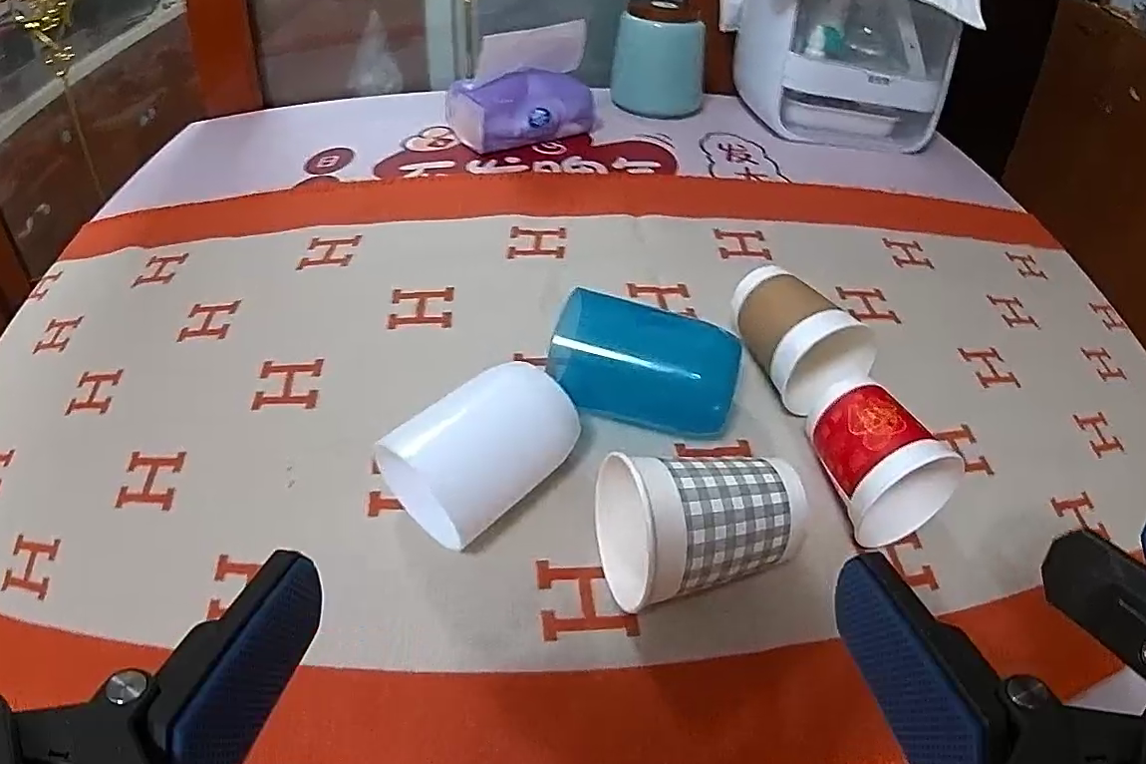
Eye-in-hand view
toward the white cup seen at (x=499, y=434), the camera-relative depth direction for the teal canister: closer
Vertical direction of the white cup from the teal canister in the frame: down
